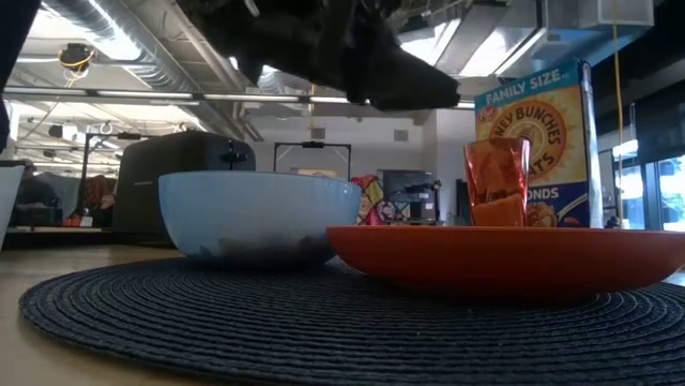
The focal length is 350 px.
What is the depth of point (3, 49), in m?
0.385
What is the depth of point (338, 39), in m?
0.237
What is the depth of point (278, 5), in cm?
35.7
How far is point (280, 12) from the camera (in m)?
0.334
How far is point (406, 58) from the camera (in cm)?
27.7
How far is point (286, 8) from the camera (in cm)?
36.2
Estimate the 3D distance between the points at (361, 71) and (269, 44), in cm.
11.3
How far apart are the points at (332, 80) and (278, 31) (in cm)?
11.8
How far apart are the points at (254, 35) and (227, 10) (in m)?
0.037
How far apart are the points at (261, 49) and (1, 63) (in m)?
0.304
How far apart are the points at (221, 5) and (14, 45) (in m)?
0.267
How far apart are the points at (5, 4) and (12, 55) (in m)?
0.052
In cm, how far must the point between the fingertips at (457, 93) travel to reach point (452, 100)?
2.2
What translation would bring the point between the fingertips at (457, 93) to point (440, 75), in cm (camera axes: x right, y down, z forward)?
-2.1, -0.8, -2.4
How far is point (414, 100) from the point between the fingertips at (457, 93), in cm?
4.7
